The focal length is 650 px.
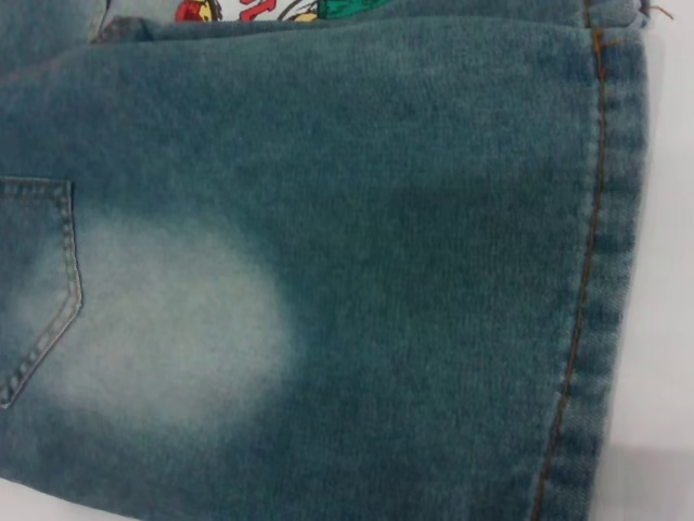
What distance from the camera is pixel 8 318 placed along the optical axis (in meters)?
0.278

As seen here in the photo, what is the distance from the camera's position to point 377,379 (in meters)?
0.199

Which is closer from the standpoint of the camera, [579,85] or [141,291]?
[579,85]

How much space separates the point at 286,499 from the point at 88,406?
9.3 centimetres

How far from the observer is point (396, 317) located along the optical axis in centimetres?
20.0

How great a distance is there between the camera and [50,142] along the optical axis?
0.271 meters

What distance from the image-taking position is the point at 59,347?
262 mm

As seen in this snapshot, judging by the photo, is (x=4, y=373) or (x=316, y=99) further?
(x=4, y=373)

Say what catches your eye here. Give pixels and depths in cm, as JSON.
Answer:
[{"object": "stitched hem", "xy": [596, 272], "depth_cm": 17.6}]

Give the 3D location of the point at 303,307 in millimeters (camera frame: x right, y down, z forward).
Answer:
(-17, 15, 215)

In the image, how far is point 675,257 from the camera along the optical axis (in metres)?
0.169

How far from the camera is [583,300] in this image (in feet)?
0.577

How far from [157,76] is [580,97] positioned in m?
0.143

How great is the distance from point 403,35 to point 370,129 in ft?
0.101

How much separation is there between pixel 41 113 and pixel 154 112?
0.056 m

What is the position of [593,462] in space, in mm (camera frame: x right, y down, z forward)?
(60, 51, 168)

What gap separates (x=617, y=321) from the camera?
17.2 centimetres

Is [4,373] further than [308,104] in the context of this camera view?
Yes
